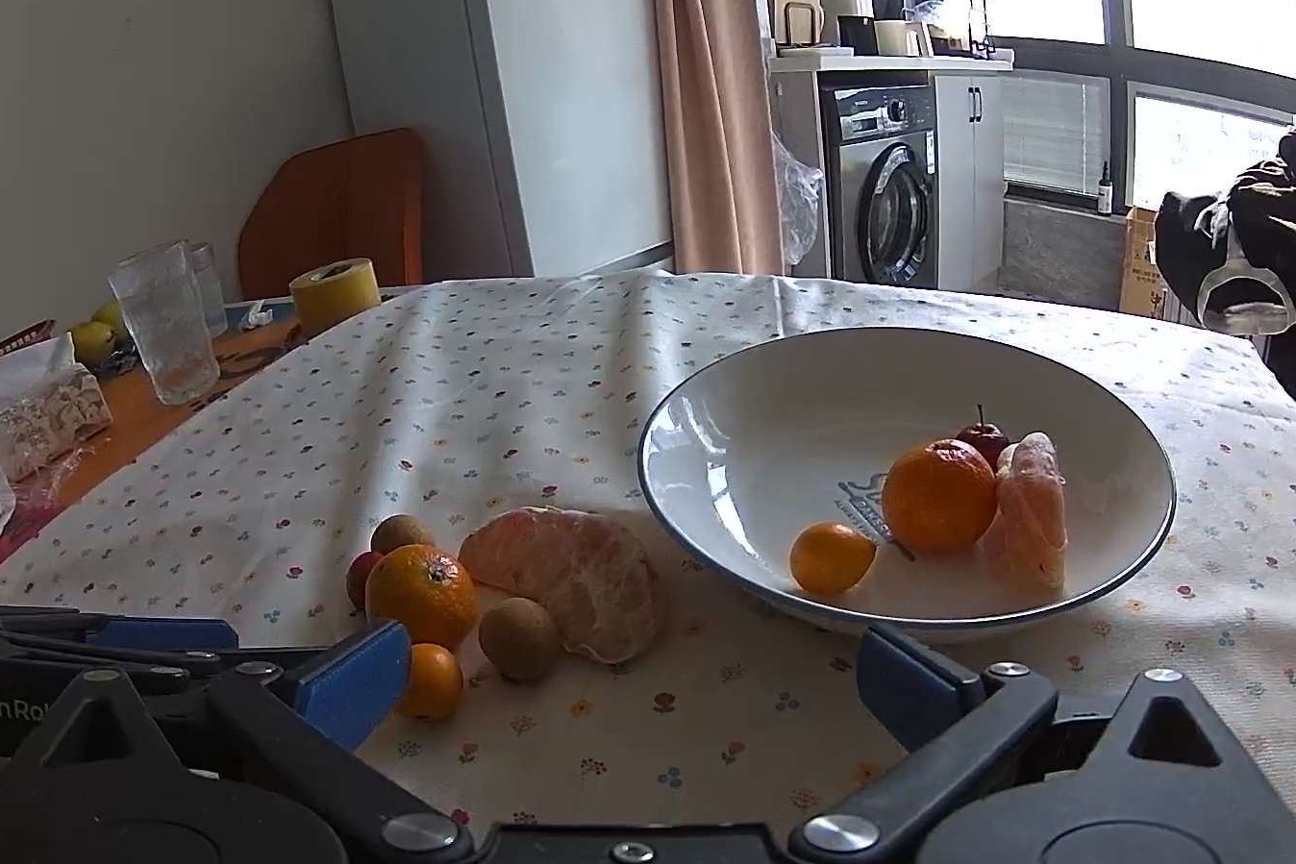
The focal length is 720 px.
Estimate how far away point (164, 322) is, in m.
0.48
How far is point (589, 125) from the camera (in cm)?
109.9
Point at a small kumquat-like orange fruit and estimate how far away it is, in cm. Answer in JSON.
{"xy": [833, 557], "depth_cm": 22.7}
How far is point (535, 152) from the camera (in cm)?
103.9
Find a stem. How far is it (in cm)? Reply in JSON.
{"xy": [980, 414], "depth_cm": 30.2}
